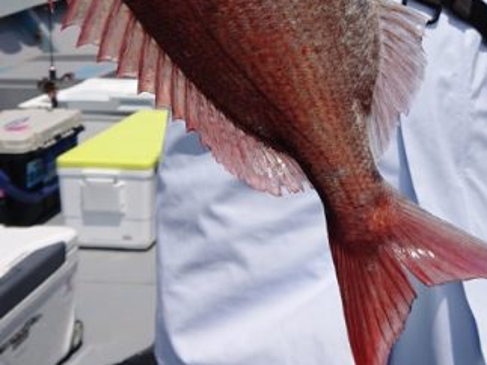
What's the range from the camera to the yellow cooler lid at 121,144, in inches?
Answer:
98.6 inches
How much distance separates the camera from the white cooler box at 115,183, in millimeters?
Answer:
2399 millimeters
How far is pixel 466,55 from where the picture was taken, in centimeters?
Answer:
134.1 centimeters
